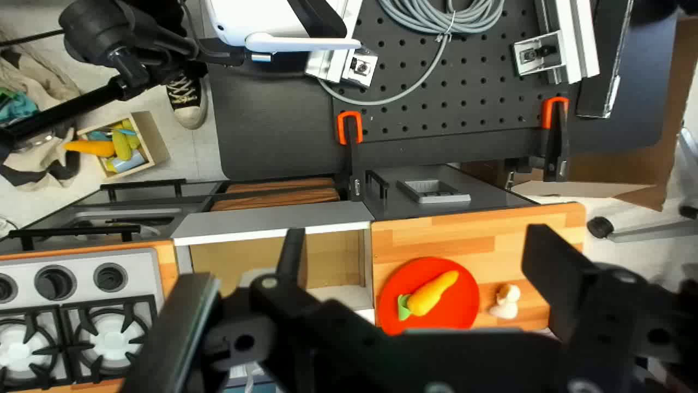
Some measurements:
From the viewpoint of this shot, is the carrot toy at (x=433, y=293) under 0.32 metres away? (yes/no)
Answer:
no
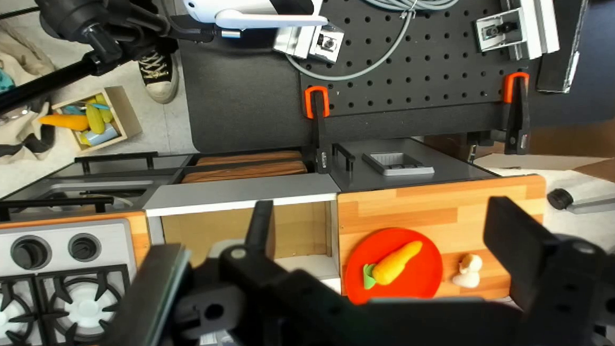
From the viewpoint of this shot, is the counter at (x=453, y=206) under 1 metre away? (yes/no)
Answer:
yes
